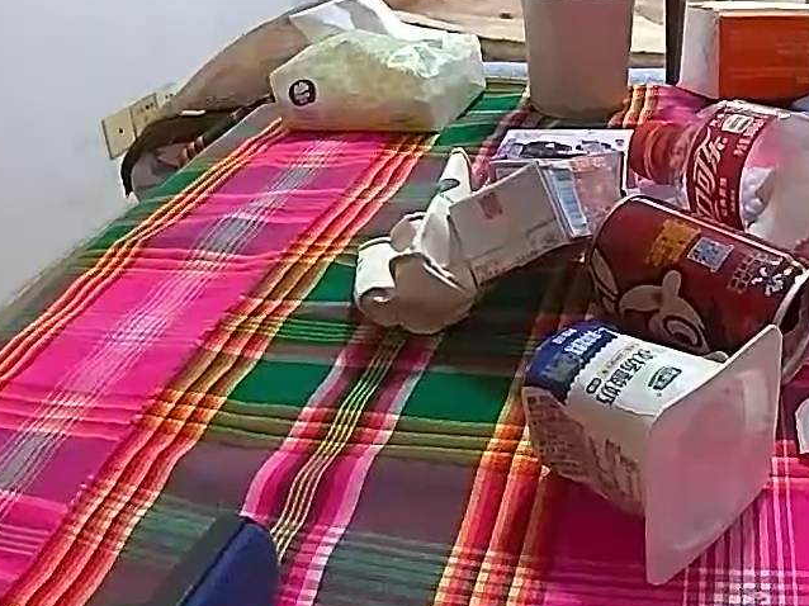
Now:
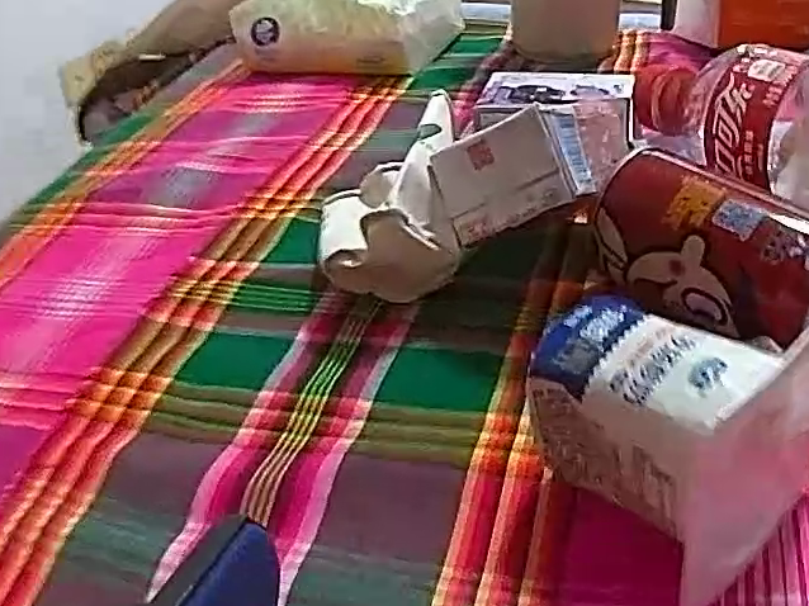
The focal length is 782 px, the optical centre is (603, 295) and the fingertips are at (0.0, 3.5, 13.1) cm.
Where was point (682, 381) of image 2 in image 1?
[643, 384]
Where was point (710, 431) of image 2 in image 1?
[656, 419]
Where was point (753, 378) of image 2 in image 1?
[700, 379]
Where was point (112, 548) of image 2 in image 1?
[174, 534]
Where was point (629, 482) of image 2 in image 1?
[606, 473]
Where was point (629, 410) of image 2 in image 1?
[601, 409]
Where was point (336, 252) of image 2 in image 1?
[369, 290]
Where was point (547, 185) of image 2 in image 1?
[546, 230]
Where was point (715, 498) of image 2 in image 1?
[667, 479]
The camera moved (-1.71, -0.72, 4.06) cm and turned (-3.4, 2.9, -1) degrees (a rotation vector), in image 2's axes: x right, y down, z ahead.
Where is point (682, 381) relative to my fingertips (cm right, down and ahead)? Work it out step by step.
Same point in image 1: (643, 384)
Lens distortion: small
With the camera's turn undone = (643, 384) rotated by (3.4, -2.9, 1) degrees = (602, 338)
Shift in x = 602 − 682 = -80 px
Pixels from centre = 602 − 603 = -1 px
Depth = (focal length × move right − pixels from centre × move ahead) ÷ shift = (782 × (-1.71) − (-1) × 4.06) ÷ (-80) = (-1337.22 − (-4.06)) ÷ (-80) = -1333.16 ÷ (-80) = 16.7 cm
Right of the camera = (x − centre x) × depth ÷ focal length = (682 − 603) × 16.7 ÷ 782 = 1.7 cm
Down from the camera = (y − centre y) × depth ÷ focal length = (381 − 295) × 16.7 ÷ 782 = 1.8 cm
Offset = (right, down, depth) − fingertips = (1.7, 1.8, 16.7) − (0.0, 3.5, 13.1) = (1.7, -1.7, 3.6) cm
Between the fingers? no
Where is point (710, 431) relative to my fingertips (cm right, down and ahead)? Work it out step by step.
Same point in image 1: (656, 419)
Lens distortion: small
With the camera's turn undone = (656, 419) rotated by (3.4, -2.9, 1) degrees = (614, 372)
Shift in x = 614 − 710 = -96 px
Pixels from centre = 614 − 603 = 11 px
Depth = (focal length × move right − pixels from centre × move ahead) ÷ shift = (782 × (-1.71) − 11 × 4.06) ÷ (-96) = (-1337.22 − 44.66) ÷ (-96) = -1381.88 ÷ (-96) = 14.4 cm
Right of the camera = (x − centre x) × depth ÷ focal length = (710 − 603) × 14.4 ÷ 782 = 2.0 cm
Down from the camera = (y − centre y) × depth ÷ focal length = (431 − 295) × 14.4 ÷ 782 = 2.5 cm
Offset = (right, down, depth) − fingertips = (2.0, 2.5, 14.4) − (0.0, 3.5, 13.1) = (2.0, -1.0, 1.3) cm
Between the fingers? no
